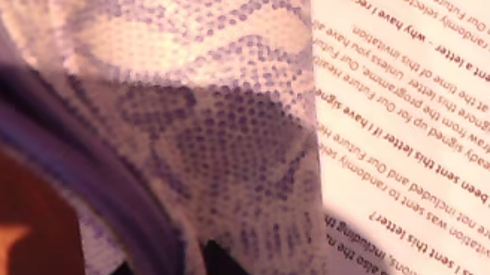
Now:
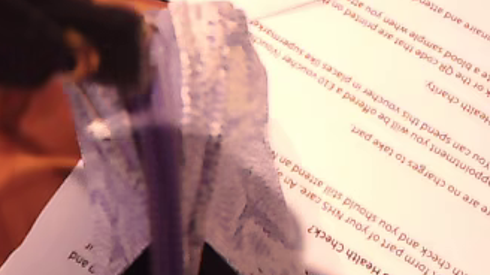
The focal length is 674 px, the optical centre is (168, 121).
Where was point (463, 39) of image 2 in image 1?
out of view
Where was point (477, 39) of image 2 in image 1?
out of view
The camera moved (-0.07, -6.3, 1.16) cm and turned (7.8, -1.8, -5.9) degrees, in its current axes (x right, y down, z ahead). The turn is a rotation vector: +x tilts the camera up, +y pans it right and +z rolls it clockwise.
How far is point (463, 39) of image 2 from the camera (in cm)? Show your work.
Match in image 1: out of view, so can't triangulate
Depth ≈ 21.6 cm
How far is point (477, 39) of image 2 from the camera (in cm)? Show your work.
Match in image 1: out of view, so can't triangulate
Depth ≈ 21.5 cm
